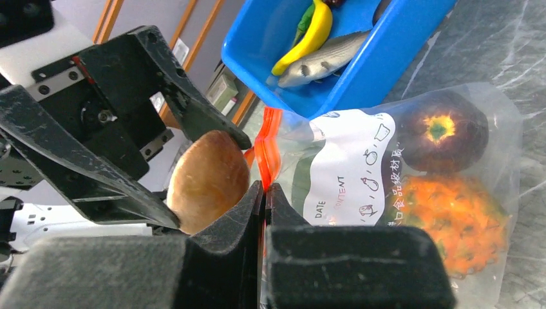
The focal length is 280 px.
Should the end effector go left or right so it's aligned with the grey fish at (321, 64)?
right

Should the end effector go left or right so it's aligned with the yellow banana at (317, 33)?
right

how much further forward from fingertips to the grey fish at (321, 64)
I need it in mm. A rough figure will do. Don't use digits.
three hundred seventeen millimetres

